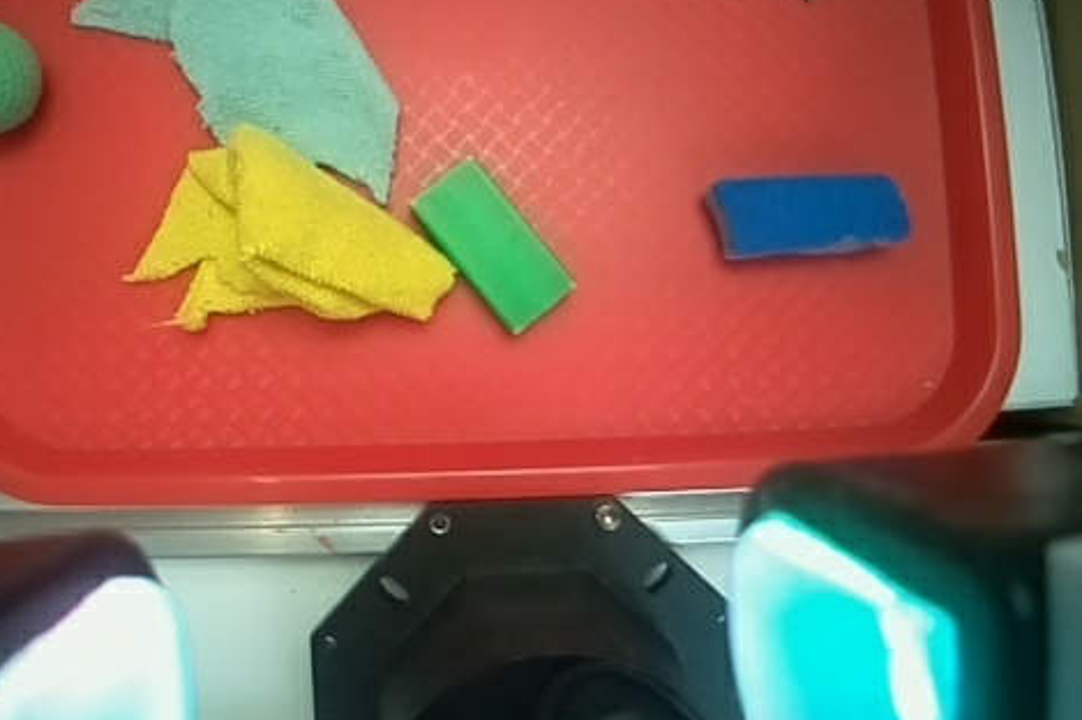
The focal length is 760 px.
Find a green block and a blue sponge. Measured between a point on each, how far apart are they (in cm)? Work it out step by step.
Green block: pixel (492, 241), depth ≈ 26.7 cm
Blue sponge: pixel (808, 215), depth ≈ 27.7 cm
Gap in the image plane ≈ 11.7 cm
Depth gap = 27.7 - 26.7 = 1.0 cm
Total distance = √(gap in the image plane² + depth gap²) = √(11.7² + 1.0²) = 11.7 cm
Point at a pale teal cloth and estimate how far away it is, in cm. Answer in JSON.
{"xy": [236, 1], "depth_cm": 27.7}
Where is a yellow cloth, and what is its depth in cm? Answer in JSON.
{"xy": [284, 238], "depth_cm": 23.9}
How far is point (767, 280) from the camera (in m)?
0.284
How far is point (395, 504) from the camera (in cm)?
27.0
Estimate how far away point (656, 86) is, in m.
0.286
